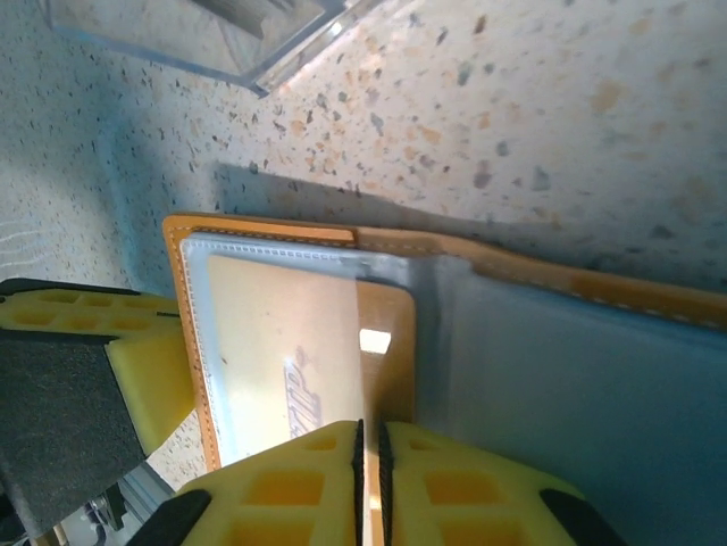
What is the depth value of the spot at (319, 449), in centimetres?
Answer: 7.7 centimetres
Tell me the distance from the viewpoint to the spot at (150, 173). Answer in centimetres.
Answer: 15.1 centimetres
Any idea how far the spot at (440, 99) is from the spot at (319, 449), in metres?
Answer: 0.063 metres
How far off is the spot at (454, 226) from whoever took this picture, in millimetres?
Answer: 80 millimetres
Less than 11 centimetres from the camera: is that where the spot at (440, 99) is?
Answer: yes
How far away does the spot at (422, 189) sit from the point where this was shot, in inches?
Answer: 3.2 inches
